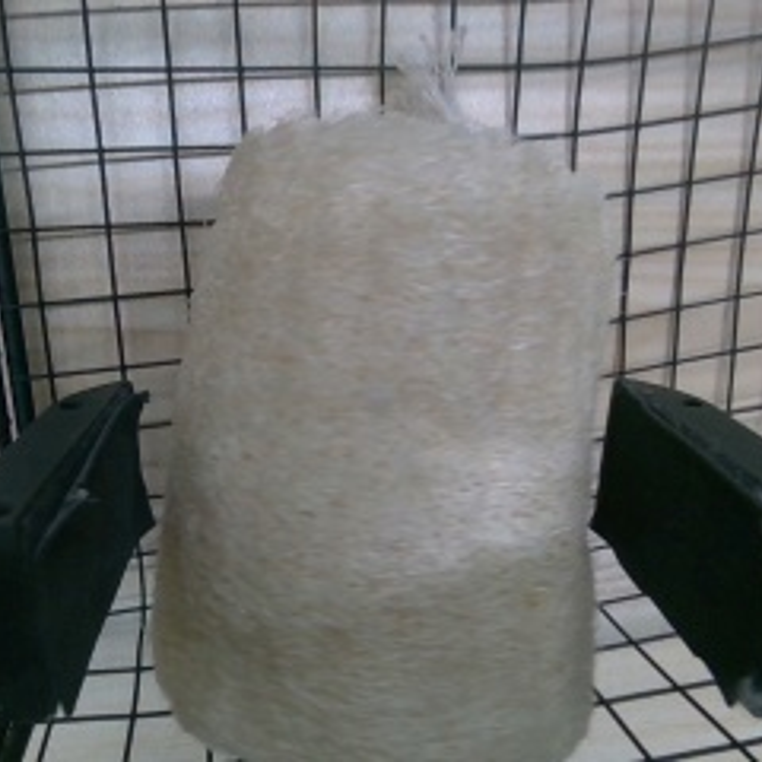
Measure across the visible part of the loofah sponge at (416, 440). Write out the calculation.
Physical span ≈ 4.7 cm
Edge pixels: (175, 432), (588, 447)
Span in pixels = √((588 - 175)² + (447 - 432)²) = 413 px
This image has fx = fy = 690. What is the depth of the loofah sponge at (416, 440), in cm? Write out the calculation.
Distance = focal length × physical span / span in pixels = 690 × 4.7 / 413 = 7.9 cm
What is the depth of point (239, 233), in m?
0.079
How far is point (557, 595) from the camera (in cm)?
7.5
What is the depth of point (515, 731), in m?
0.073
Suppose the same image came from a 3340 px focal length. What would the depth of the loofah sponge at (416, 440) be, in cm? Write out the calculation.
Distance = focal length × physical span / span in pixels = 3340 × 4.7 / 413 = 38.0 cm
